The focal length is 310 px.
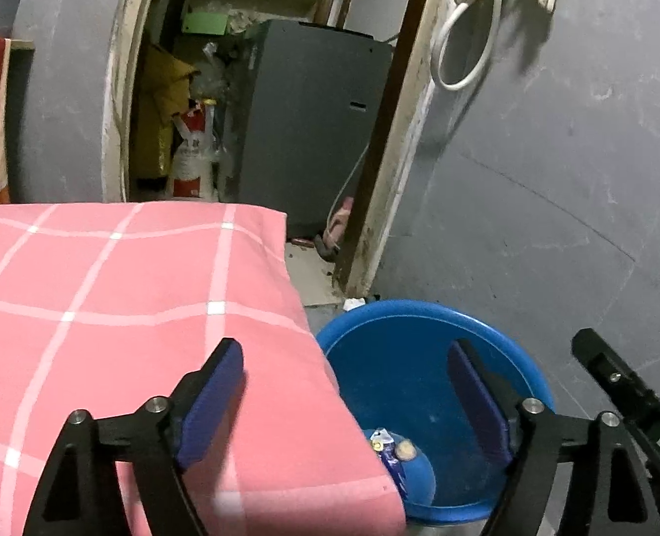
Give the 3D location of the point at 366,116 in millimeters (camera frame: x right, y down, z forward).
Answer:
(134, -574, 1047)

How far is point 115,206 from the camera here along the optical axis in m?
0.254

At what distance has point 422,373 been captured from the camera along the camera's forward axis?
0.394 m

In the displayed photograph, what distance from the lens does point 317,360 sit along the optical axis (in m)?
0.156

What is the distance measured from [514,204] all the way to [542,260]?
143 mm

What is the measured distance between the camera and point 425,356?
1.254ft

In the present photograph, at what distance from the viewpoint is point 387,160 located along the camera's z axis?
0.792 metres

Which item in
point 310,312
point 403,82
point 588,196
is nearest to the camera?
point 588,196

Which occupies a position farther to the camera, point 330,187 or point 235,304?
point 330,187

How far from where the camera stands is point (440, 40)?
18.60 inches

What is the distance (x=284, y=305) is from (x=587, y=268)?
0.568 meters

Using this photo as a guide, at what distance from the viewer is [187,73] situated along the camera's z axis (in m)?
1.125

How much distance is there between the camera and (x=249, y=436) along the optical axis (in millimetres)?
106

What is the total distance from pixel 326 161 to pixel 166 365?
106.1 cm

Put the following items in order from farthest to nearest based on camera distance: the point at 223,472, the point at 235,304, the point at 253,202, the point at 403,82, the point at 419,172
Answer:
1. the point at 253,202
2. the point at 419,172
3. the point at 403,82
4. the point at 235,304
5. the point at 223,472

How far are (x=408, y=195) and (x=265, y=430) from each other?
816 mm

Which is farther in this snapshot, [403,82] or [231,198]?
[231,198]

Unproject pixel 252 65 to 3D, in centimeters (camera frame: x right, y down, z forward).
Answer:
(-26.5, -67.2, 83.2)

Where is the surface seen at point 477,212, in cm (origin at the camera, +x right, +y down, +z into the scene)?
(36.4, -13.7, 68.2)

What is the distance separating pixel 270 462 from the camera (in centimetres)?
10.0

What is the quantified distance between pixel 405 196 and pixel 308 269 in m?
0.470

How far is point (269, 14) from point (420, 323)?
6.187 ft

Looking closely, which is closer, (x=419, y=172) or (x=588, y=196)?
(x=588, y=196)
